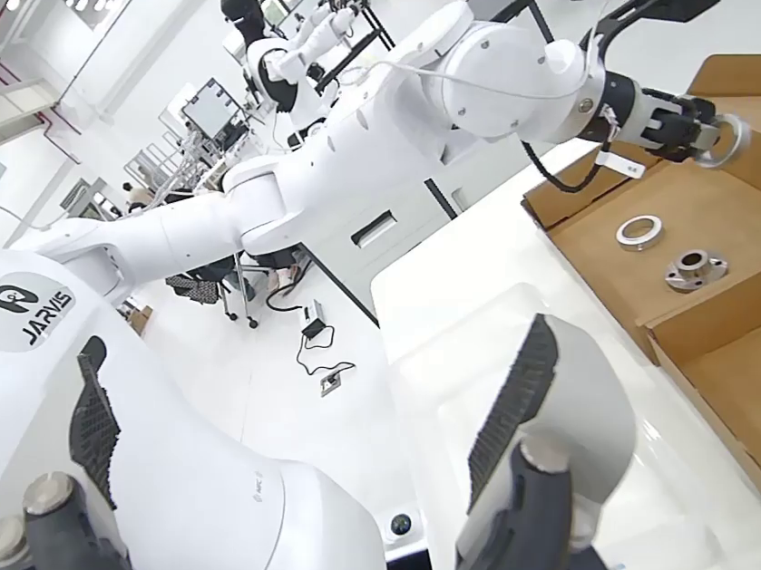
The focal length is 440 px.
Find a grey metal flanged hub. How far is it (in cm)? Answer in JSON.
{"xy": [692, 272], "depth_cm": 43.4}
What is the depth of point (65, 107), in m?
5.462
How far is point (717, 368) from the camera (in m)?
0.375
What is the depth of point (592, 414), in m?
0.077
